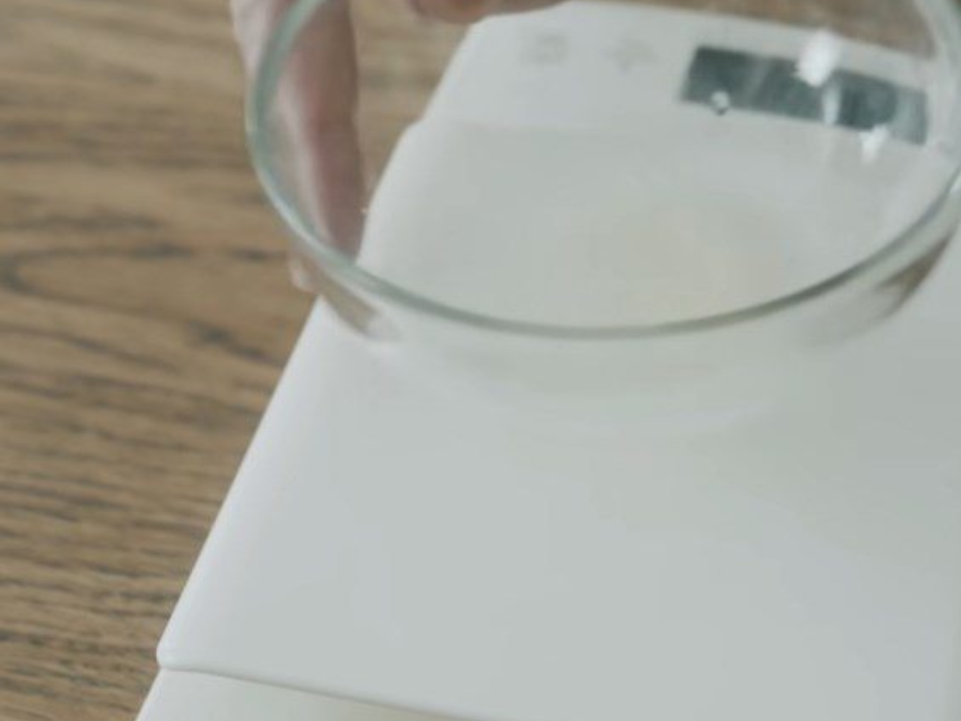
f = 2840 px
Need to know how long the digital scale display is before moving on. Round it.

around 5 cm

